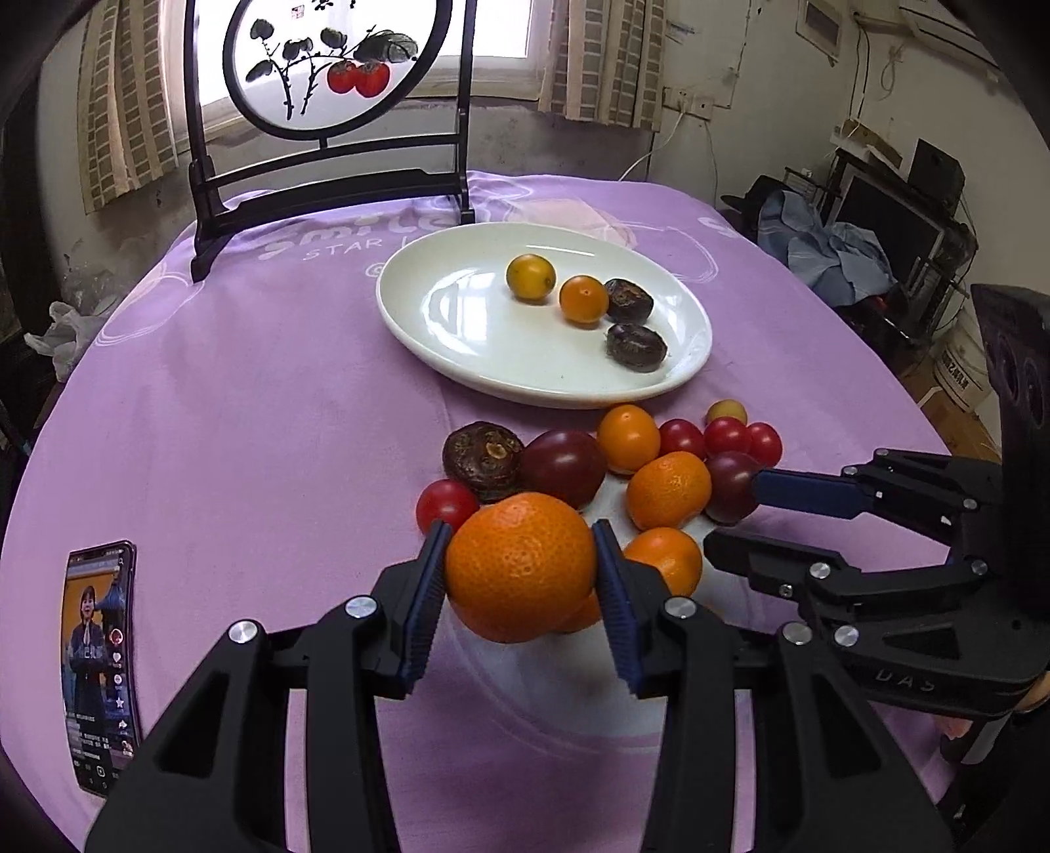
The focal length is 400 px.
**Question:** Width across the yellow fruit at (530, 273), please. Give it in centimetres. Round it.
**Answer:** 4 cm

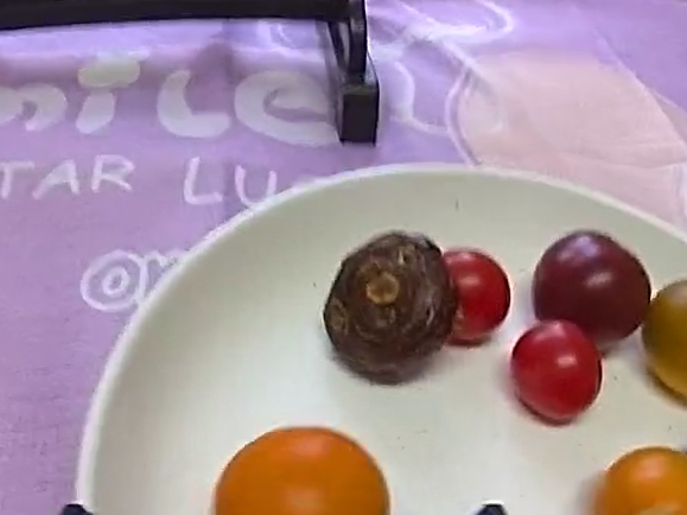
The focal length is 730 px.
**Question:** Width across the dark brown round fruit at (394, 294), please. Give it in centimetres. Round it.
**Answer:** 4 cm

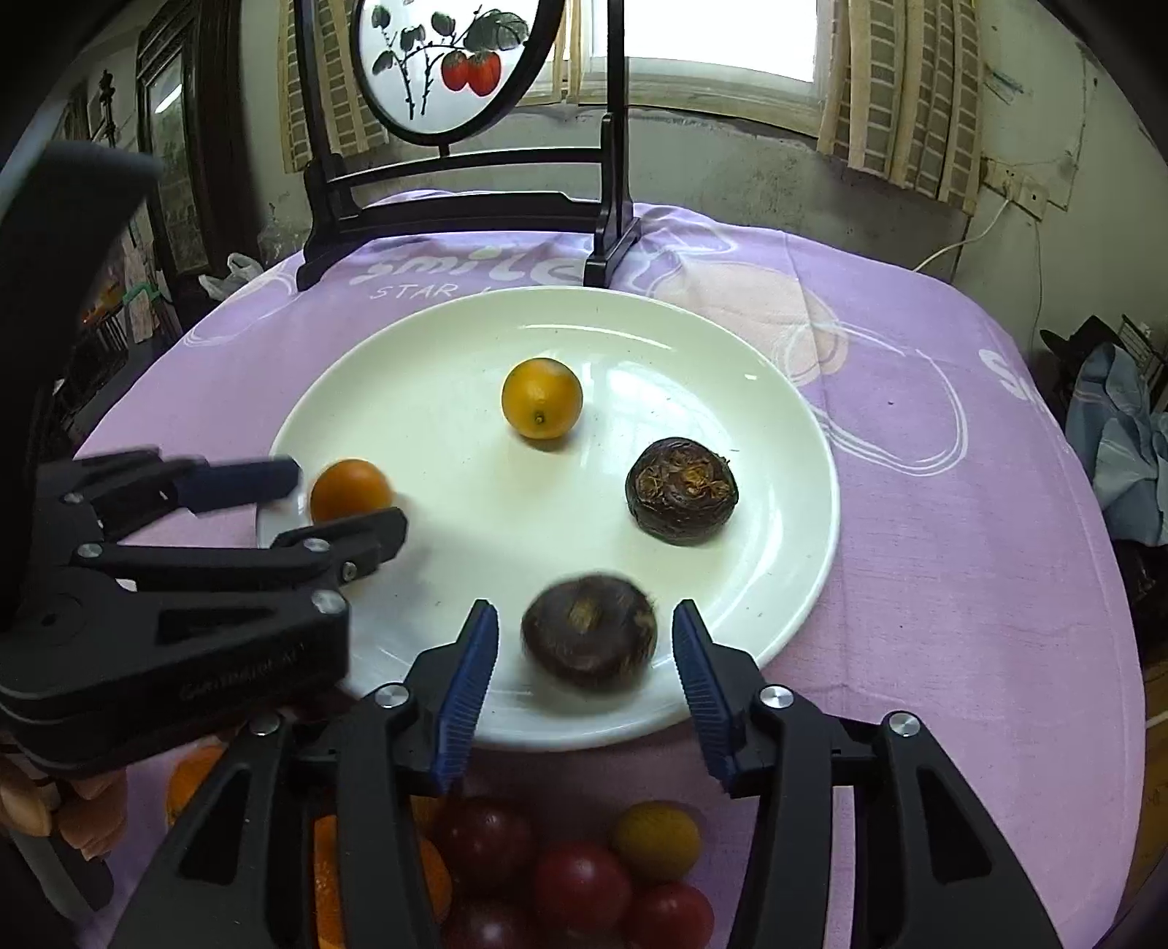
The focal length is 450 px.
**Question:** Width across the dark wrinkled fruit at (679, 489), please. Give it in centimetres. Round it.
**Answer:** 4 cm

